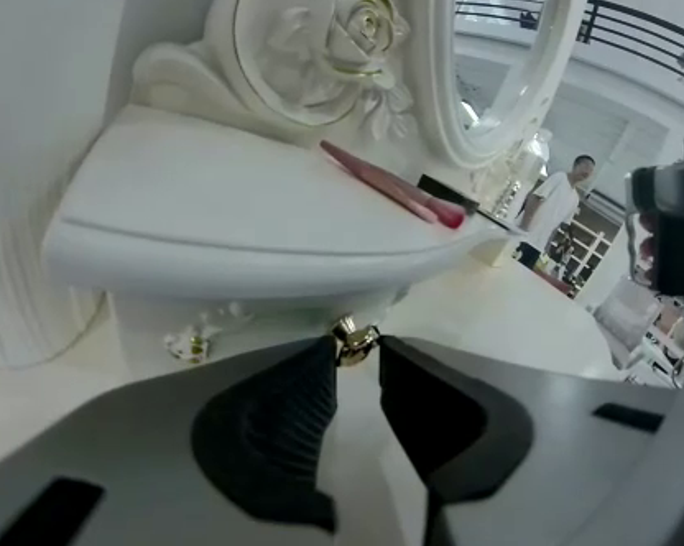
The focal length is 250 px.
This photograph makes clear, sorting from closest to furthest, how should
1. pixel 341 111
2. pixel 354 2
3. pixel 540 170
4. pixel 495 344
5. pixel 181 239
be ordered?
pixel 181 239 → pixel 354 2 → pixel 341 111 → pixel 495 344 → pixel 540 170

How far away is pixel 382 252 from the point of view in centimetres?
7.8

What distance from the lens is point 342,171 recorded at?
0.158 metres

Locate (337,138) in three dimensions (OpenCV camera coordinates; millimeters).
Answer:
(-4, -110, 185)

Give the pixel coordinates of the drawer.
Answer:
[280,313]

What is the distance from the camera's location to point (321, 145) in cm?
17.4

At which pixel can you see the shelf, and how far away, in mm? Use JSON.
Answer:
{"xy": [212, 219], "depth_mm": 53}

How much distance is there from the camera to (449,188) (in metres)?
0.252

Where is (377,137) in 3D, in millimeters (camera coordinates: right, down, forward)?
(33, -128, 210)

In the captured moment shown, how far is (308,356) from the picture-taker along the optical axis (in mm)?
94

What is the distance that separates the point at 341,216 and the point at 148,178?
0.203 ft

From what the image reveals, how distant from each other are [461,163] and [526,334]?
0.873 ft

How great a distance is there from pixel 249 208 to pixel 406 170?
249 mm

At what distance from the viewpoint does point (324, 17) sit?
0.329 ft

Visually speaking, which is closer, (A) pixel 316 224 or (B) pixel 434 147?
(A) pixel 316 224

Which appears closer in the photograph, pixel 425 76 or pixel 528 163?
pixel 425 76

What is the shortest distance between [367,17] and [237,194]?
0.504ft

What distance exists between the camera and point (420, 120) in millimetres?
225

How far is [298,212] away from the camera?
76mm
